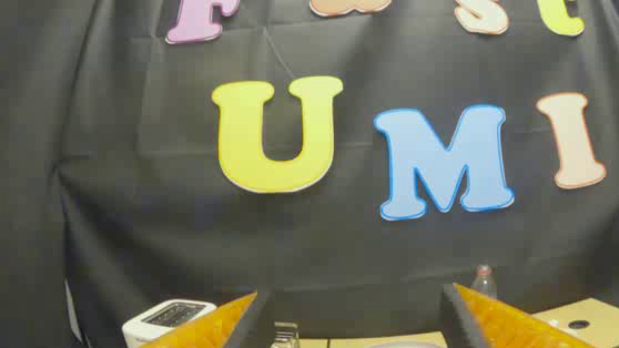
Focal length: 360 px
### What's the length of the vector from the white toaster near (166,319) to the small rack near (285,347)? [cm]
26.5 centimeters

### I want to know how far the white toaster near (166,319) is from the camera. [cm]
62.5 centimeters

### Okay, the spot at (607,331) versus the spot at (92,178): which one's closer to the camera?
the spot at (607,331)

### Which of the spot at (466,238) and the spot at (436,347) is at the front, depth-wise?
the spot at (436,347)

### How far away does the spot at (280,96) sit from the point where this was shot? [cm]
92.3 centimeters

